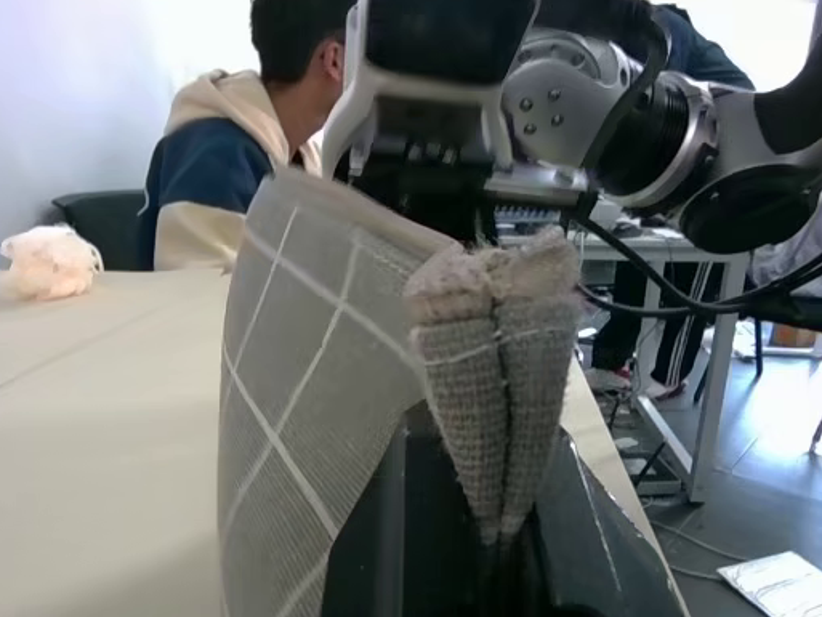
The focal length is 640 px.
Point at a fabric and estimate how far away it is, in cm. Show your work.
Pixel: (223, 141)
Opposite edges: (141, 248), (272, 108)
Size in the image = √((272 - 141)² + (248 - 108)²) = 192 px
Physical size ≈ 27.8 cm
Depth = focal length × physical size / size in the image = 640 × 27.8 / 192 = 92.7 cm
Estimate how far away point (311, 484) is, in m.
0.118
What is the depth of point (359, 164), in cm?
20.5
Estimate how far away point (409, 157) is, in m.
0.207
